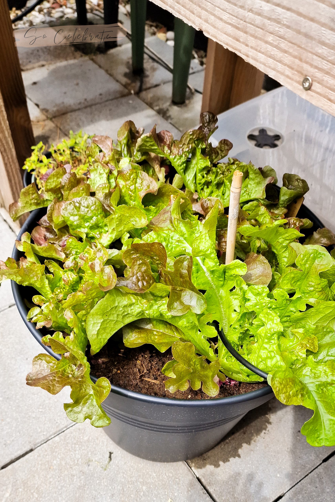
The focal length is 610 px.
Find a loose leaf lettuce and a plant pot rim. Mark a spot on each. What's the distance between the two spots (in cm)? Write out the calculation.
Loose leaf lettuce: at (72, 377), depth ≈ 72.3 cm
Plant pot rim: at (115, 387), depth ≈ 73.3 cm
Difference across the image ≈ 5.3 cm
Depth difference = 73.3 − 72.3 = 1.0 cm
Distance = √(difference across the image² + depth difference²) = √(5.3² + 1.0²) = 5.4 cm
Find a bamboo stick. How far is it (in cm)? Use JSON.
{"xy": [233, 215], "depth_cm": 68.6}
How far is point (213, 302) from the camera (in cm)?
78.7
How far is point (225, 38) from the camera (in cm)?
56.2
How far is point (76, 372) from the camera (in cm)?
72.7
